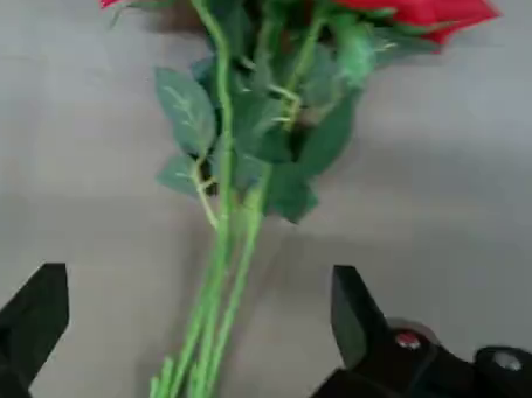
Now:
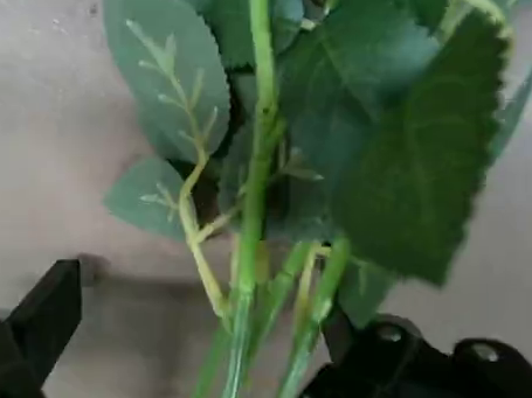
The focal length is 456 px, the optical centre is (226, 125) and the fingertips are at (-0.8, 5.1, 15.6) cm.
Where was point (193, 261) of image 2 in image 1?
[200, 205]
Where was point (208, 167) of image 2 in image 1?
[207, 155]
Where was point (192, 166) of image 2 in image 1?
[198, 155]
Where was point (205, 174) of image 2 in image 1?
[206, 158]
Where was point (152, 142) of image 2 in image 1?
[179, 144]
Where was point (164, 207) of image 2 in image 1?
[186, 177]
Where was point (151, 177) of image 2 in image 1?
[180, 163]
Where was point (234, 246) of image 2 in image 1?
[218, 195]
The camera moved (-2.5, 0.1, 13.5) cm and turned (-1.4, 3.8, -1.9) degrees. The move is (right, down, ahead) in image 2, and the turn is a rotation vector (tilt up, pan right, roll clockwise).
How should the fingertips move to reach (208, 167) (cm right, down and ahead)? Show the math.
Match in image 1: (207, 155)
Lens distortion: small
Corrected for the turn = (207, 155) rotated by (1.4, -3.8, 1.9) degrees = (176, 143)
Disparity in x = 176 - 208 = -32 px
Pixels from centre = 176 - 226 = -50 px
Depth = (focal length * move right - pixels from centre * move ahead) / disparity = (456 * (-2.5) - (-50) * 13.5) / (-32) = (-1140 - (-675)) / (-32) = -465 / (-32) = 14.5 cm
Right of the camera = (x - centre x) * depth / focal length = (208 - 226) * 14.5 / 456 = -0.6 cm
Down from the camera = (y - centre y) * depth / focal length = (167 - 125) * 14.5 / 456 = 1.3 cm
From the fingertips = (right, down, depth) - fingertips = (-0.6, 1.3, 14.5) - (-0.8, 5.1, 15.6) = (0.2, -3.8, -1.1) cm
Between the fingers? no
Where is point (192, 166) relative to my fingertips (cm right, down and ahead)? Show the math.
Match in image 1: (198, 155)
Lens distortion: small
Corrected for the turn = (198, 155) rotated by (1.4, -3.8, 1.9) degrees = (167, 143)
Disparity in x = 167 - 192 = -25 px
Pixels from centre = 167 - 226 = -59 px
Depth = (focal length * move right - pixels from centre * move ahead) / disparity = (456 * (-2.5) - (-59) * 13.5) / (-25) = (-1140 - (-796.5)) / (-25) = -343.5 / (-25) = 13.7 cm
Right of the camera = (x - centre x) * depth / focal length = (192 - 226) * 13.7 / 456 = -1.0 cm
Down from the camera = (y - centre y) * depth / focal length = (166 - 125) * 13.7 / 456 = 1.2 cm
From the fingertips = (right, down, depth) - fingertips = (-1.0, 1.2, 13.7) - (-0.8, 5.1, 15.6) = (-0.2, -3.9, -1.9) cm
Between the fingers? no
